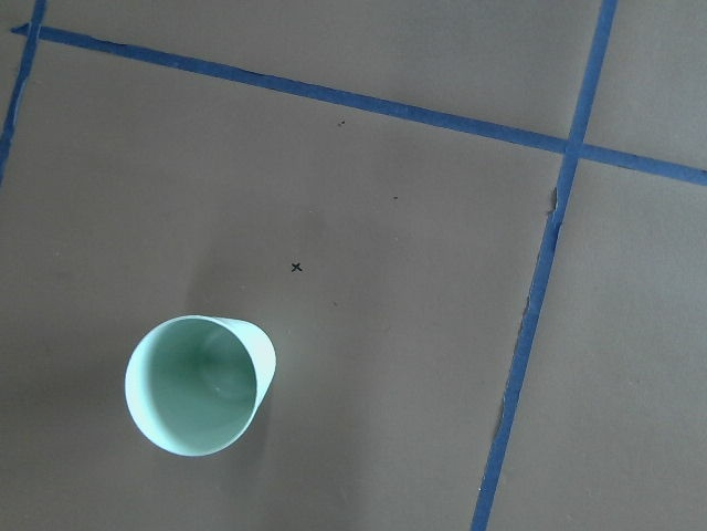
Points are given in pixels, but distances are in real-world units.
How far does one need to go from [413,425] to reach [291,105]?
0.783 ft

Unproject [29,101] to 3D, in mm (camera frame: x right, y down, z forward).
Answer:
(-240, -120, 375)

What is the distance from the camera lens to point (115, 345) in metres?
0.368

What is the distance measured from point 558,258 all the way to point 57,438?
1.238 feet

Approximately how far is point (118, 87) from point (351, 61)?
0.558 feet

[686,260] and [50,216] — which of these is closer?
[686,260]

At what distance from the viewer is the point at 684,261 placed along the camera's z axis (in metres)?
0.339

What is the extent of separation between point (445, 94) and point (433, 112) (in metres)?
0.015

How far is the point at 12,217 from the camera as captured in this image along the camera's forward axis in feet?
1.231

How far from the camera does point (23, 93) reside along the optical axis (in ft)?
1.233

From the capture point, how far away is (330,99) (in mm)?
358

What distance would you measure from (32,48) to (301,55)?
7.93 inches

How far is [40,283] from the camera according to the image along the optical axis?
0.373 m

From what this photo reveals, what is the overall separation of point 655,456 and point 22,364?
44.8 cm

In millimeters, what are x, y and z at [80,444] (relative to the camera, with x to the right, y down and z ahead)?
(-199, 130, 368)

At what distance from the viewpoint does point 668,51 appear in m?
0.341

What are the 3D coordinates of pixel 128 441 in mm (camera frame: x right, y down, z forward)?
(-162, 128, 366)

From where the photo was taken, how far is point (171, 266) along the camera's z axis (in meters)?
0.366

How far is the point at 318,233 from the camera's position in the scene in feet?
1.175
